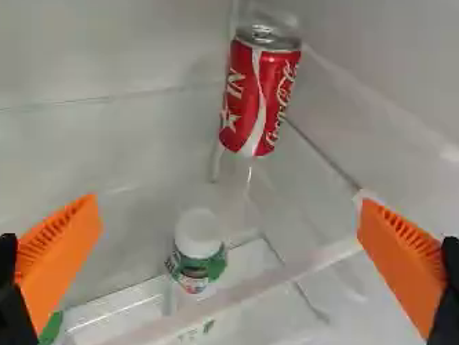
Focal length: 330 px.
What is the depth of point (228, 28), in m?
0.377
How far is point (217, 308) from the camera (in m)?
0.182
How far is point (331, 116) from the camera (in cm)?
29.3
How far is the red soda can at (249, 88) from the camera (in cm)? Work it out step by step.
True size: about 5.1 cm
Endpoints: (227, 83), (288, 99)
Size in pixels = sqrt((288 - 227)^2 + (99 - 83)^2) = 63 px
Depth = focal length * true size / size in pixels = 330 * 5.1 / 63 = 26.7 cm
